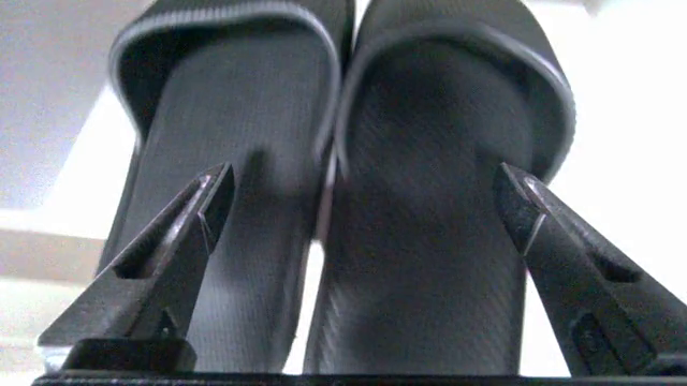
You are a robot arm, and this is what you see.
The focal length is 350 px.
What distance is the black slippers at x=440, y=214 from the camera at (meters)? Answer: I'd estimate 0.126 meters.
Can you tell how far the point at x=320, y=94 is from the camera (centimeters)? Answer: The depth is 14.2 centimeters.
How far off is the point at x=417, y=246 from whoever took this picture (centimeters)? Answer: Estimated at 12.4 centimeters.
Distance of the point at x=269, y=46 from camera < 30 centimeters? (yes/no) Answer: yes
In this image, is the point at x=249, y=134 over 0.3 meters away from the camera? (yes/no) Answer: no
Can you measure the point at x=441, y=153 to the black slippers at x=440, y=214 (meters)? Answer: I get 0.024 meters.
